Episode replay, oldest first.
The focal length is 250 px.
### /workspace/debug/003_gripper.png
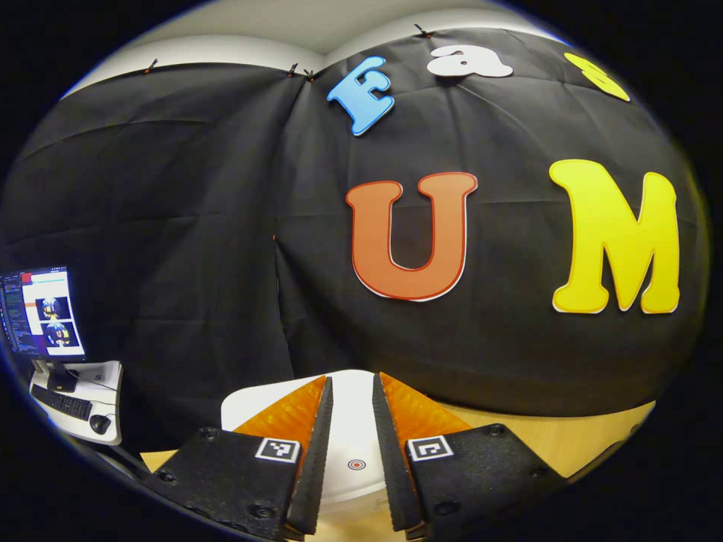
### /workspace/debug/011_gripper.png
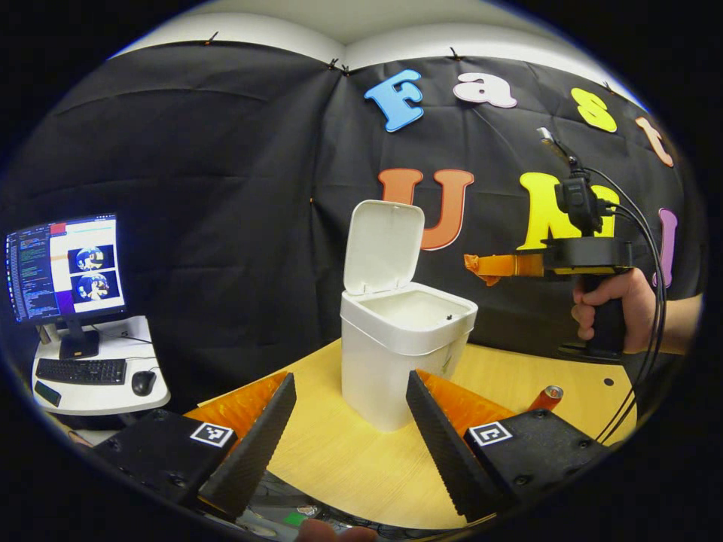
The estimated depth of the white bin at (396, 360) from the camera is 32.1 cm.
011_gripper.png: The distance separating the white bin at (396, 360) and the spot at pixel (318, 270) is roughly 67.0 cm.
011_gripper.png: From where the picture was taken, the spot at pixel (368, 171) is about 81.2 cm away.
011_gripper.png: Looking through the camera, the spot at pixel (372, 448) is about 33.4 cm away.
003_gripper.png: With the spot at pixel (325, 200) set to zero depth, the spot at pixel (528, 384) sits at -27.8 cm.
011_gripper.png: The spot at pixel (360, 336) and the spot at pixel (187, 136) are 86.8 cm apart.
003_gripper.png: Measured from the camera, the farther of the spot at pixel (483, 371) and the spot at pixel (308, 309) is the spot at pixel (308, 309).
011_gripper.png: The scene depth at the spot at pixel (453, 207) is 69.0 cm.
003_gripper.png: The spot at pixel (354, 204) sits 59.1 cm from the camera.
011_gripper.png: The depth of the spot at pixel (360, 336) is 38.3 cm.
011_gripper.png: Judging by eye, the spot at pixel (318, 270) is 93.5 cm from the camera.
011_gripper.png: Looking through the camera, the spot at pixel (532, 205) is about 55.0 cm away.
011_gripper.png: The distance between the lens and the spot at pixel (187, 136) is 51.8 cm.
